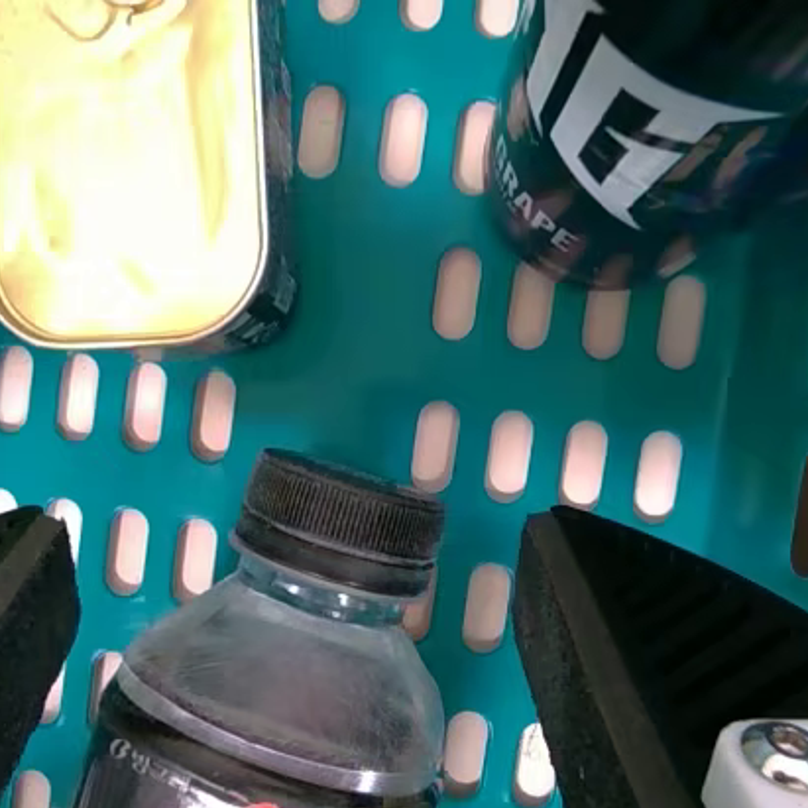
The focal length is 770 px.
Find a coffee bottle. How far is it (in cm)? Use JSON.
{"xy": [252, 787], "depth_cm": 12.4}
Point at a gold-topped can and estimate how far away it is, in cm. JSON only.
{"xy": [124, 168], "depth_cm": 14.0}
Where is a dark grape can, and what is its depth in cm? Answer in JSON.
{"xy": [665, 128], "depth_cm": 9.2}
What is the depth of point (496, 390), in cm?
18.7
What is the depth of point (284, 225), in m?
0.16
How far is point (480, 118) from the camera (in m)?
0.18
